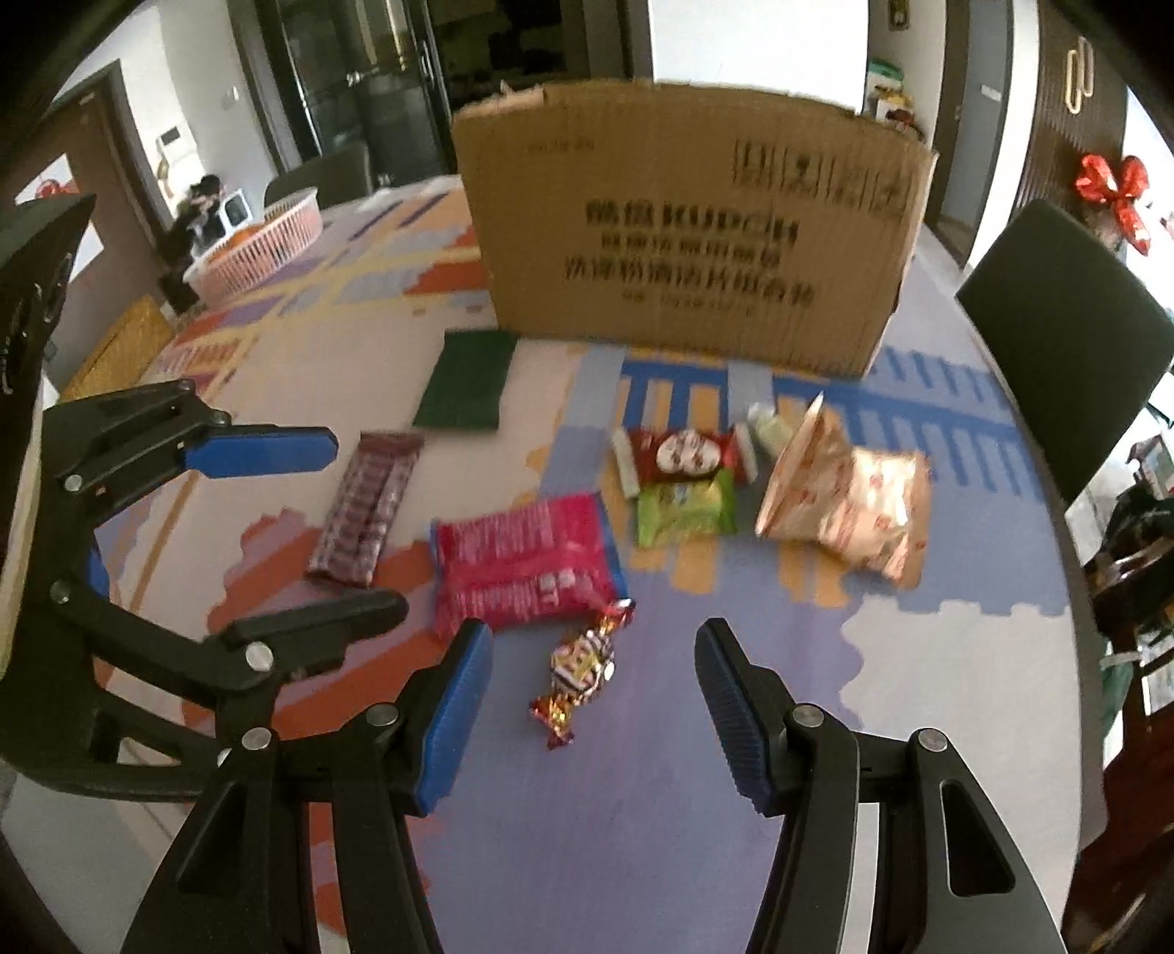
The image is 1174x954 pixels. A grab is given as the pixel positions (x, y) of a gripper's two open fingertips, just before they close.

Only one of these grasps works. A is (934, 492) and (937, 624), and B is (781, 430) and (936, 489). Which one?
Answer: B

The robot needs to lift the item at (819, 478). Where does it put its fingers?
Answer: [[762, 463], [932, 525]]

